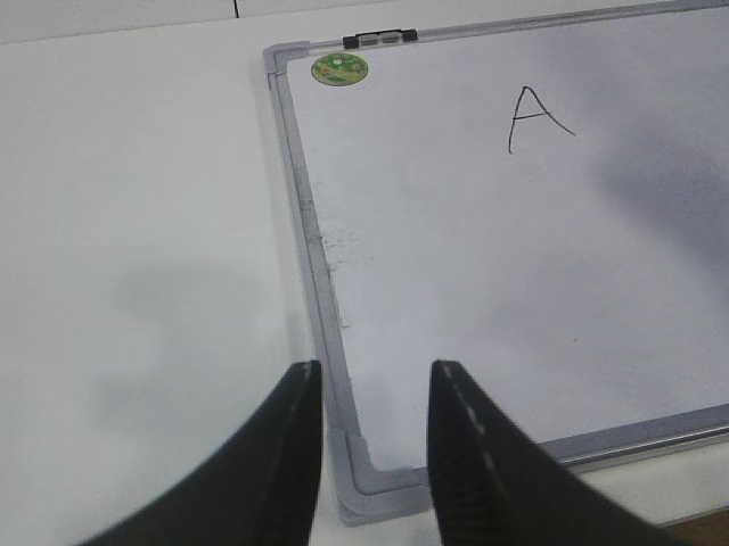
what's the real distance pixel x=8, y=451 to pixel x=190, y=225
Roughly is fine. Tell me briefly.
Close to 179mm.

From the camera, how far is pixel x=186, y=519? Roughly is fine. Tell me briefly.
The camera is 65mm from pixel x=186, y=519.

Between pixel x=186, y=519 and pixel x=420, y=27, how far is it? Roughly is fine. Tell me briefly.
Straight line: 590mm.

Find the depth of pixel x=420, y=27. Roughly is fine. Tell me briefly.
Estimated at 586mm.

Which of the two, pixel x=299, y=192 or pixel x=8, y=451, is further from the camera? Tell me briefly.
I'd go with pixel x=299, y=192.

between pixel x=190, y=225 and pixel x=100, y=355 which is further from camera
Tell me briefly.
The farther one is pixel x=190, y=225.

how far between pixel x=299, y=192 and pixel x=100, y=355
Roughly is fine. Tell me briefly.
Looks like 178mm.

